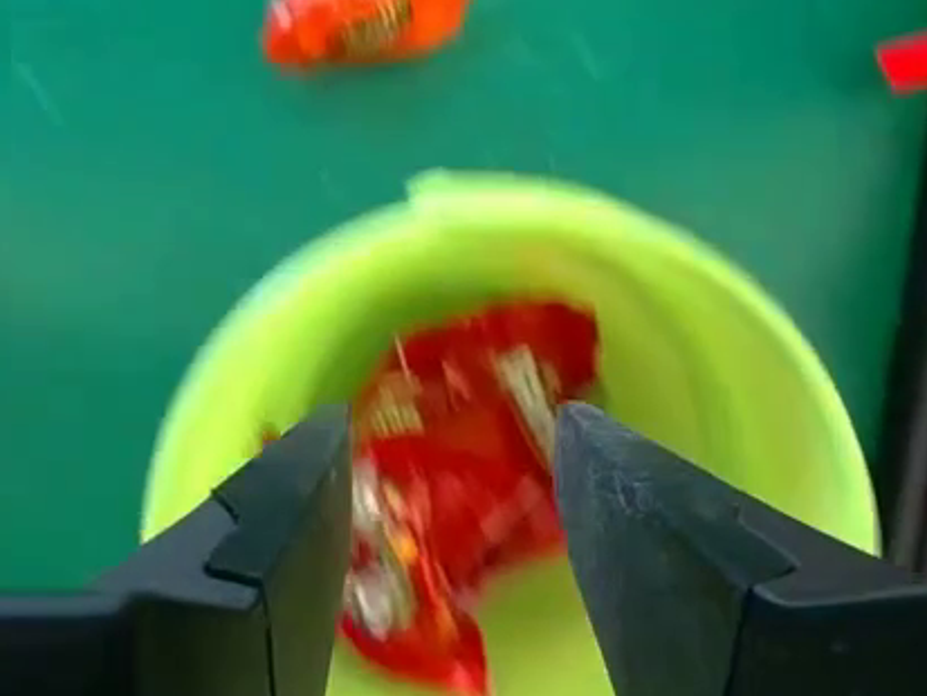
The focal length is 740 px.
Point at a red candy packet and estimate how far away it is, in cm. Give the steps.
Position in the image: (463, 394)
Opposite edges: (418, 680), (491, 308)
Apparent size = sqrt((491 - 418)**2 + (680 - 308)**2) = 379 px
Actual size ~ 10.9 cm
Depth = focal length * actual size / apparent size = 740 * 10.9 / 379 = 21.3 cm
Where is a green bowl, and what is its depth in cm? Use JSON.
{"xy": [712, 371], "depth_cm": 17.4}
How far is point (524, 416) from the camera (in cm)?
22.4
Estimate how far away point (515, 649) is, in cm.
21.1
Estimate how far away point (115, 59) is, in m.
0.25
